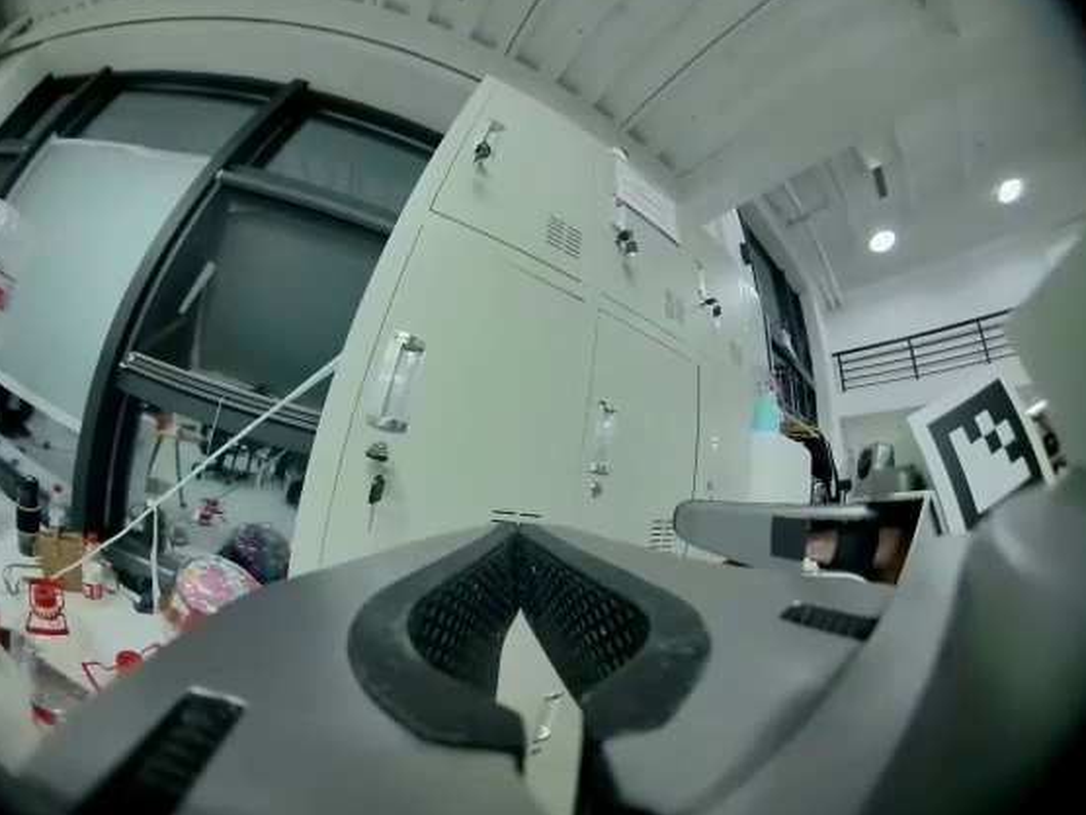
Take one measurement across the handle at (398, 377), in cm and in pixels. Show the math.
Physical size ≈ 10.7 cm
Opposite edges: (385, 431), (409, 334)
Size in the image = √((409 − 385)² + (431 − 334)²) = 100 px
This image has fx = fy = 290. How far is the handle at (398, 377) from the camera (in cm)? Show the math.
Depth = focal length × physical size ÷ size in the image = 290 × 10.7 ÷ 100 = 31.0 cm
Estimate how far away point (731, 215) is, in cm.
228.9
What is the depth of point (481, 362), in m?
0.35
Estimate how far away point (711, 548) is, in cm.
12.7
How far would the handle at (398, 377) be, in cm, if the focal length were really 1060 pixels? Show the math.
Depth = focal length × physical size ÷ size in the image = 1060 × 10.7 ÷ 100 = 113.4 cm
